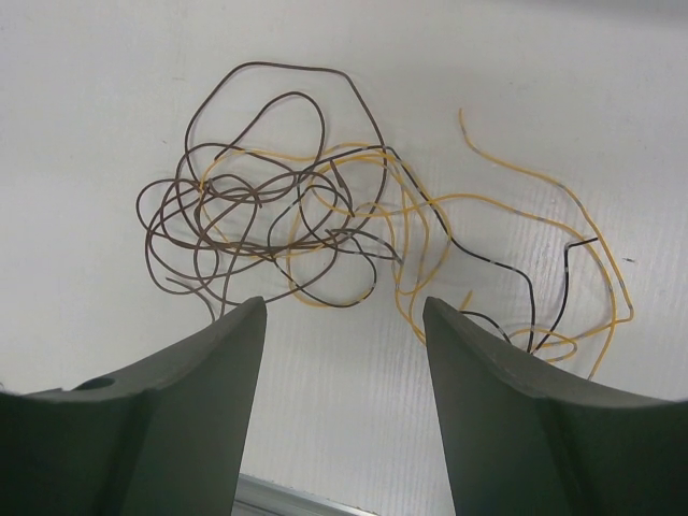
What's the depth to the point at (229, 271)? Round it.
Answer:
The depth is 28 cm.
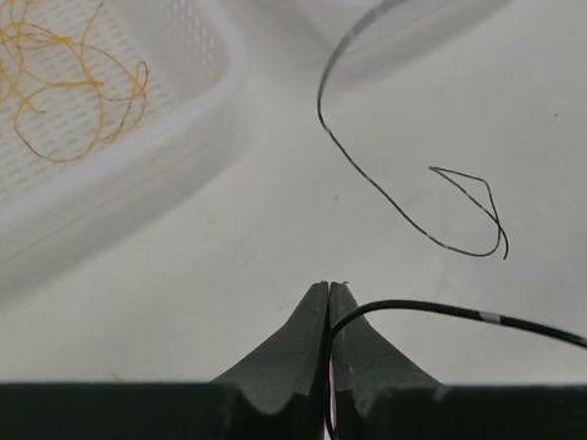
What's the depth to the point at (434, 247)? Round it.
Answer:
The depth is 39 cm.
